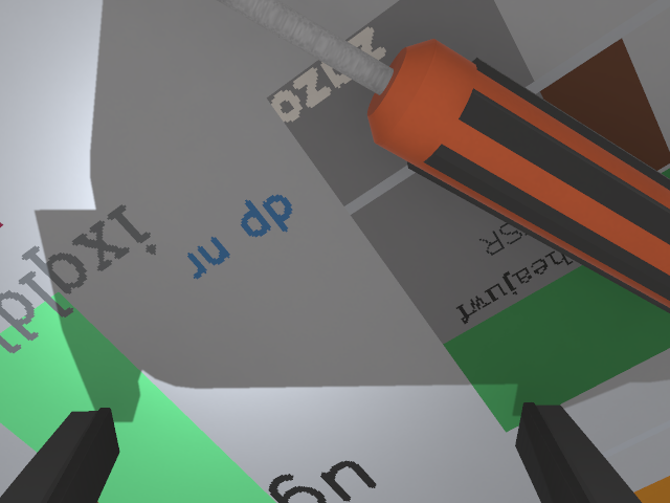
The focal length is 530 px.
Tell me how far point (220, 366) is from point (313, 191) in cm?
4.3

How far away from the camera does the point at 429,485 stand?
126 millimetres

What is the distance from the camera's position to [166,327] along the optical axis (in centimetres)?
10.6

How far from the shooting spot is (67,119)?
8.9cm

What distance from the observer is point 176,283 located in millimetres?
102

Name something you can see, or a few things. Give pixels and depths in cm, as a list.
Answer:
- screwdriver [504, 151]: 7.5 cm

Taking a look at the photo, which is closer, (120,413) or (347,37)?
(347,37)

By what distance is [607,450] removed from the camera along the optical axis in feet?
0.403

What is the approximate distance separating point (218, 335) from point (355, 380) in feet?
0.100

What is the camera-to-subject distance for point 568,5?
0.277 feet

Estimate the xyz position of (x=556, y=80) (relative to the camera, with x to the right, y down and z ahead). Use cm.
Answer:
(3.7, -2.9, 8.9)

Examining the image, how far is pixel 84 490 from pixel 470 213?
0.279ft

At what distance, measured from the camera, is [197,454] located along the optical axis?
0.119m

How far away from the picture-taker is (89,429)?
9.9 cm

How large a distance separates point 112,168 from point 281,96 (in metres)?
0.032

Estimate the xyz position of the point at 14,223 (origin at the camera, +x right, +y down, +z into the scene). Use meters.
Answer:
(-0.059, -0.005, 0.096)

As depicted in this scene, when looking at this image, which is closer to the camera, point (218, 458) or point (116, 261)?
point (116, 261)
